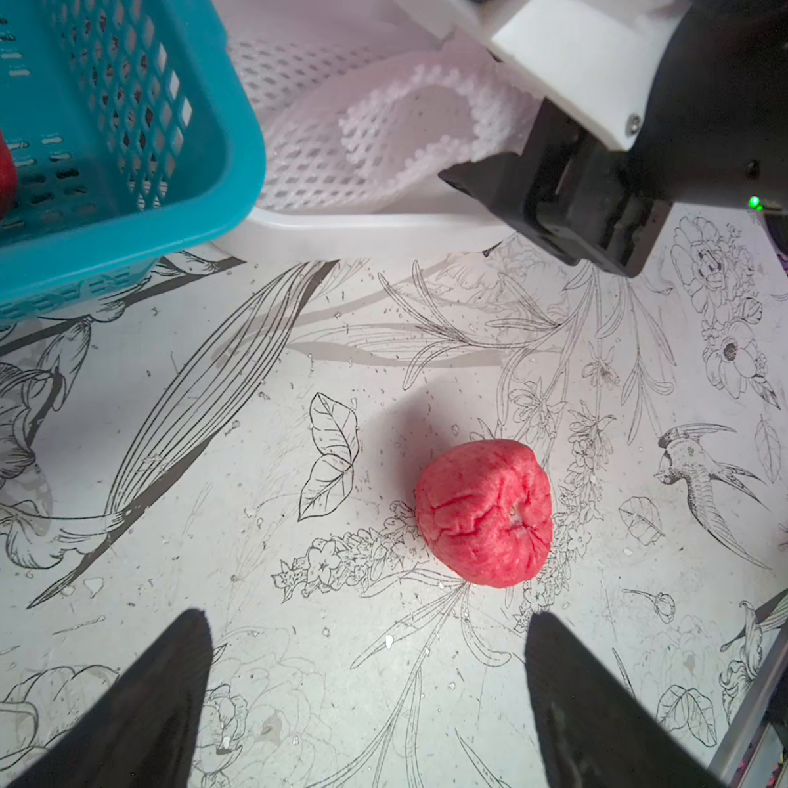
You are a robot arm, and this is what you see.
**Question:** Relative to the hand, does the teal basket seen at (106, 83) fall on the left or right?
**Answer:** Left

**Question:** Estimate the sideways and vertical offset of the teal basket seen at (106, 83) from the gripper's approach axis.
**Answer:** Left 12.0 centimeters, up 11.3 centimeters

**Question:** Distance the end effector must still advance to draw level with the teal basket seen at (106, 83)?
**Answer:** 17.5 centimeters

